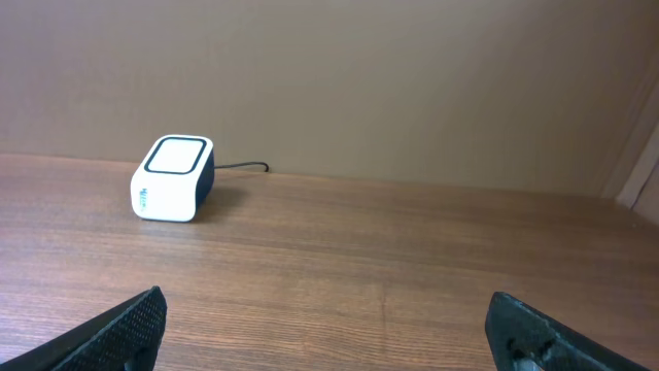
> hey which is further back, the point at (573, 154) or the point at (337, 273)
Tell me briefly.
The more distant is the point at (573, 154).
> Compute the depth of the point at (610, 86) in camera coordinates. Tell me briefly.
Estimated at 55.2 cm.
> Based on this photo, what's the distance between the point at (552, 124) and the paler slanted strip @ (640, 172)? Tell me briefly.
About 18.4 cm apart.
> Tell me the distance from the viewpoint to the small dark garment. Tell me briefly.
I can't answer that: there isn't a small dark garment in the photo.
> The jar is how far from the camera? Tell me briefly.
I don't see the jar anywhere in the frame.
